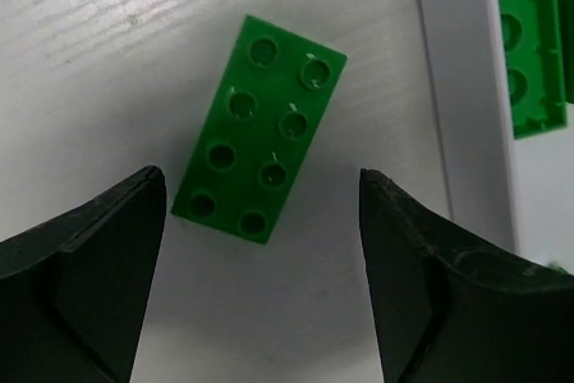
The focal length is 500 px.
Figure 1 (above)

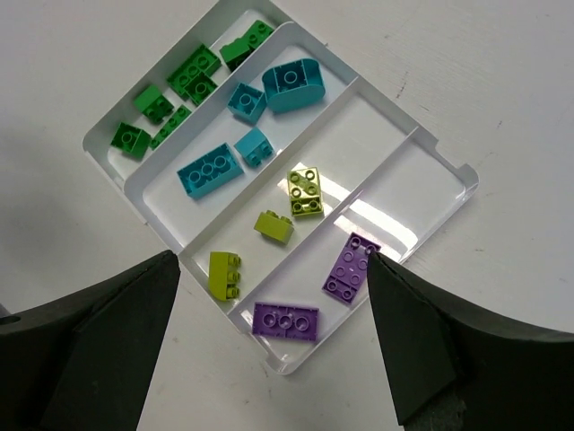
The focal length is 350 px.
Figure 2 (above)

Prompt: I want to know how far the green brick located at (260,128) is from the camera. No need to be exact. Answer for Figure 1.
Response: approx. 15 centimetres

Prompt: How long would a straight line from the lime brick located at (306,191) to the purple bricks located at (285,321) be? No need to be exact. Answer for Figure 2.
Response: approx. 13 centimetres

